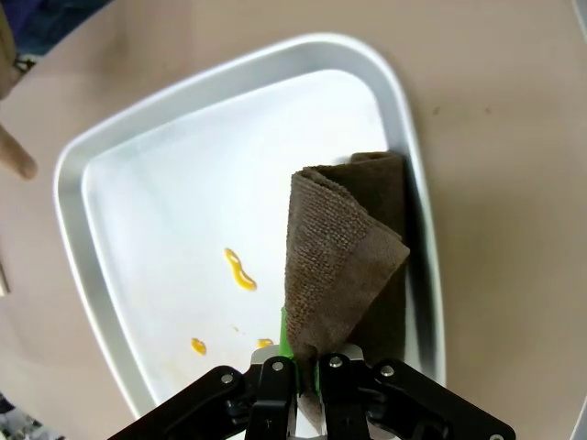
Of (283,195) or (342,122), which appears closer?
(342,122)

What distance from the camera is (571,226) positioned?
0.161m

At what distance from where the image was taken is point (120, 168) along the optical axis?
0.819 ft

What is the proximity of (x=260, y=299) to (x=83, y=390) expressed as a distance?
35.1cm

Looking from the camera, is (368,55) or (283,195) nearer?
(368,55)

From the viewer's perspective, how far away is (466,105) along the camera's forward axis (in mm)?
170

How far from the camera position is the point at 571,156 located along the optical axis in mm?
153

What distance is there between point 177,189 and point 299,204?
14.9 centimetres

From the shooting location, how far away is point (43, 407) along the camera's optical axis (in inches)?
18.22

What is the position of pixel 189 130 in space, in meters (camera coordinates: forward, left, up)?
(0.224, 0.074, 0.069)

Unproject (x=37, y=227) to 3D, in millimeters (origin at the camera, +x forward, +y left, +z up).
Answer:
(313, 302, -1)

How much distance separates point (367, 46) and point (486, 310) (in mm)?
184

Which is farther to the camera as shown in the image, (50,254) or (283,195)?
(50,254)

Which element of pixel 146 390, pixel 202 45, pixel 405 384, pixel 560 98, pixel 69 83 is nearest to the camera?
pixel 405 384

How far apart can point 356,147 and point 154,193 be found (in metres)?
0.155

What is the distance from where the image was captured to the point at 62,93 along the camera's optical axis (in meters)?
0.260

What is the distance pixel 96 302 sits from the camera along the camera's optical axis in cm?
27.2

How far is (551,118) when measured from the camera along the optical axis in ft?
0.501

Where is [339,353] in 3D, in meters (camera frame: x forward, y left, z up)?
(0.112, -0.016, -0.044)

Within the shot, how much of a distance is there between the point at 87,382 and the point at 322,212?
1.405 feet

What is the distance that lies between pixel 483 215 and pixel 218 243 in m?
0.178

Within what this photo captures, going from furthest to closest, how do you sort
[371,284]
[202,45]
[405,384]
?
[202,45], [371,284], [405,384]

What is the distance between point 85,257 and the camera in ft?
0.883
